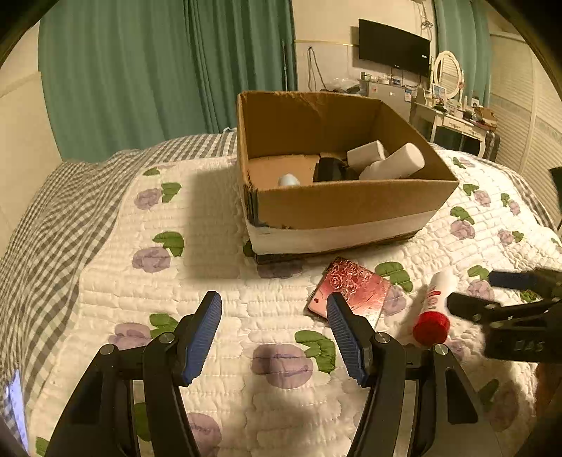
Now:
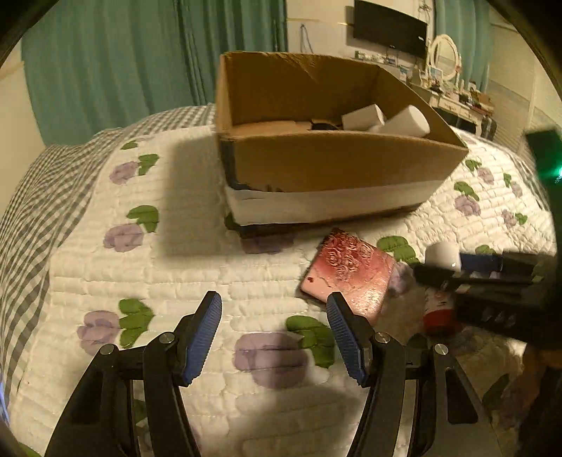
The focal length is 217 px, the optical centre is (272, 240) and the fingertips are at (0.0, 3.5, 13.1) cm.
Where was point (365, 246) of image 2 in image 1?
[364, 272]
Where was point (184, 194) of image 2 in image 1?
[206, 223]
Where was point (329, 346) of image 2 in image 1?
[332, 356]
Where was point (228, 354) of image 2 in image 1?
[247, 361]
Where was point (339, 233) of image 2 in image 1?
[342, 260]
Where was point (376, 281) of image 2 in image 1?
[373, 301]
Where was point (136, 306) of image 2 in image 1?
[165, 320]
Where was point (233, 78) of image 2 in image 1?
[248, 116]
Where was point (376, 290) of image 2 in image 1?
[373, 309]
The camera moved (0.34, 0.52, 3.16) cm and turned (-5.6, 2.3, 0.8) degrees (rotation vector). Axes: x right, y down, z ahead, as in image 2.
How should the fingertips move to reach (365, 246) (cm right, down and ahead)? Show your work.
In image 1: (364, 272)
Lens distortion: too large to triangulate
Depth ≈ 17.8 cm
Right of the camera ≈ 8.2 cm
Down from the camera ≈ 0.6 cm
From the fingertips = (right, down, depth) - fingertips = (8.2, 0.6, 17.8) - (0.0, 3.5, 13.1) = (8.2, -2.9, 4.7) cm
Would the fingertips close on that exact spot? no
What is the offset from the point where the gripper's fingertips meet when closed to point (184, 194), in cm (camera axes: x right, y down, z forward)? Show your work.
In image 1: (206, 223)
Lens distortion: too large to triangulate
Depth ≈ 20.8 cm
Right of the camera ≈ -9.1 cm
Down from the camera ≈ -4.7 cm
From the fingertips = (right, down, depth) - fingertips = (-9.1, -4.7, 20.8) - (0.0, 3.5, 13.1) = (-9.1, -8.2, 7.7) cm
Would the fingertips close on that exact spot? no
